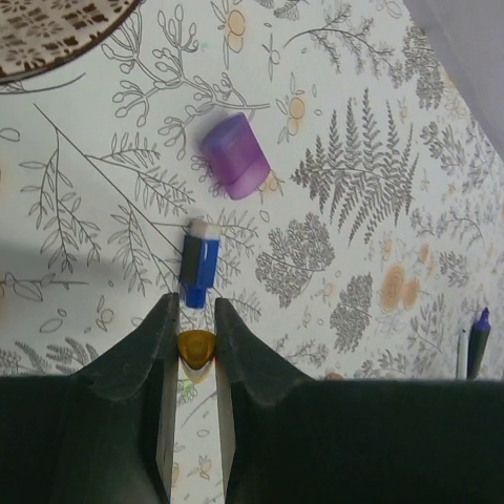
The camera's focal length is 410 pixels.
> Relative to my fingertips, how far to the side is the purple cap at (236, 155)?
1.7 cm right
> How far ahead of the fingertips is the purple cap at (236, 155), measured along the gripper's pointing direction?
6.9 cm
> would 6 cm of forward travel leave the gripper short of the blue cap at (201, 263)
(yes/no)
no
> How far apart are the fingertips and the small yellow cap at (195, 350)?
3.1 cm
